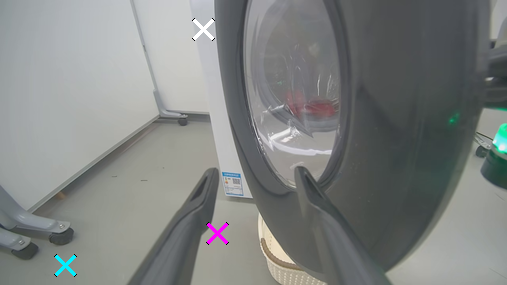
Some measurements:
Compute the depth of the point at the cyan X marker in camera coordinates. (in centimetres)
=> About 41.5 centimetres from the camera.
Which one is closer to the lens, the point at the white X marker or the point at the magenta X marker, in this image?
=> The point at the white X marker is nearer.
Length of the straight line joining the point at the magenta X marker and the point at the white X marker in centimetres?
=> About 51.3 centimetres, straight-line.
